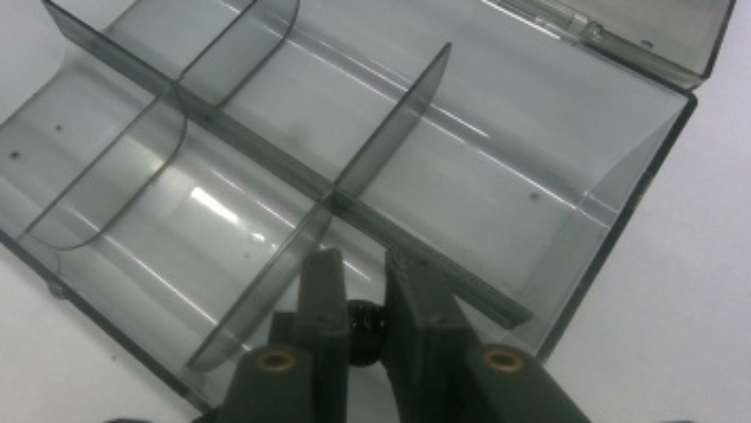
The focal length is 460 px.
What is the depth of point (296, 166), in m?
0.132
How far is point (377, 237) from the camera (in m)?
0.135
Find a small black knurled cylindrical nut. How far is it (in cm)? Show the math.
Location: (364, 313)
Endpoints: (368, 302), (368, 364)
Size in the image = 364 - 302 = 62 px
Real size ≈ 1.3 cm
Distance = focal length · real size / size in the image = 460 · 1.3 / 62 = 9.6 cm
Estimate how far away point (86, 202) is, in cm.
14.6
